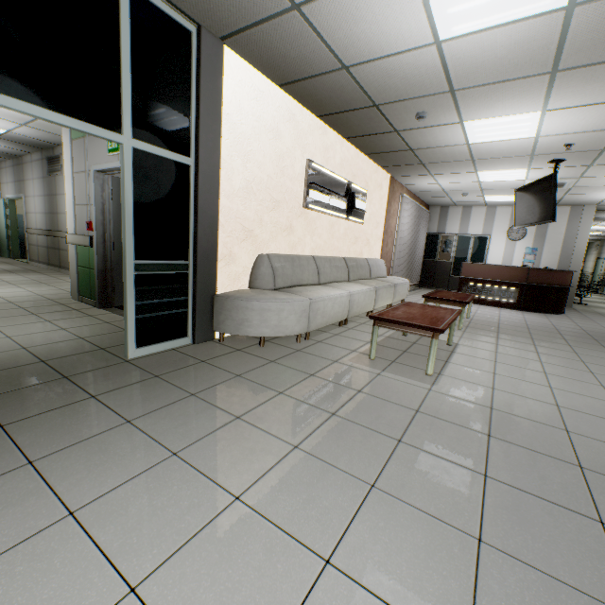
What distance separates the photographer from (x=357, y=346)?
3998mm

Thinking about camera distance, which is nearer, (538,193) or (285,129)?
(285,129)

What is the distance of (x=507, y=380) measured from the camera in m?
3.24

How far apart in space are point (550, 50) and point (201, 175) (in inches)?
145

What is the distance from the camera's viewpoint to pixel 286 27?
292 cm

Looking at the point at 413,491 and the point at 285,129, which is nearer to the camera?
the point at 413,491

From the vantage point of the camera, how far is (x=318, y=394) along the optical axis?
2.58 metres

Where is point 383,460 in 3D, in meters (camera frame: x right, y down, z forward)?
(0.49, 0.95, 1.82)

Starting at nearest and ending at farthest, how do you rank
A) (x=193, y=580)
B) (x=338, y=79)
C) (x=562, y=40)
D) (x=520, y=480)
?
1. (x=193, y=580)
2. (x=520, y=480)
3. (x=562, y=40)
4. (x=338, y=79)

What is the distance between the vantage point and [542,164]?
6.23 meters

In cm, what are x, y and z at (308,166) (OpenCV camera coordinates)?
(10, -216, 482)

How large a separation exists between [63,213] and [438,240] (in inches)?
481

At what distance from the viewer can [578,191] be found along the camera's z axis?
8.08 metres

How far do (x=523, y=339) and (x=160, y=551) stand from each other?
5796mm

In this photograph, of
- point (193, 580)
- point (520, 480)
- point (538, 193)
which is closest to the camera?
point (193, 580)

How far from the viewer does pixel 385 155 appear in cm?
644

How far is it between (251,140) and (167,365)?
2.88m

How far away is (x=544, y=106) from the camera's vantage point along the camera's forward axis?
3.99m

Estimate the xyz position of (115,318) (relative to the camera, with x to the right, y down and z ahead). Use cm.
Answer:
(-272, 23, 440)

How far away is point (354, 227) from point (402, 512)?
5932mm

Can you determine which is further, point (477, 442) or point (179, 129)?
point (179, 129)

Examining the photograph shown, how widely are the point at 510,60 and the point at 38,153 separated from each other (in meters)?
11.2

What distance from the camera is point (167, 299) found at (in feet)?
10.7
